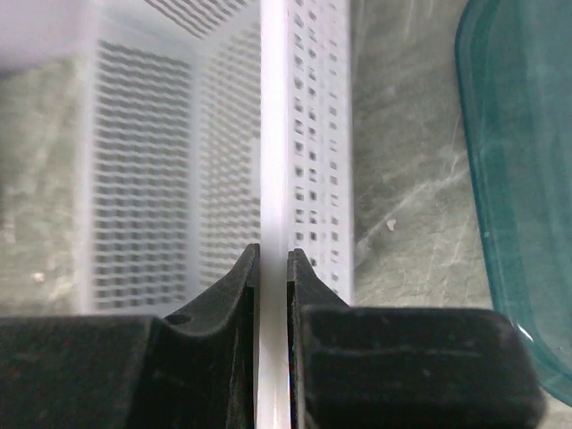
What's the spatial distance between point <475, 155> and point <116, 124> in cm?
30.7 cm
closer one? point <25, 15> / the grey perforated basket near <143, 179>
the grey perforated basket near <143, 179>
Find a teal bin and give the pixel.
<527, 179>
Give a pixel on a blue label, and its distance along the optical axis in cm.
The camera can't see the blue label from here.
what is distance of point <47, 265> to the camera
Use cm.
44.0 cm
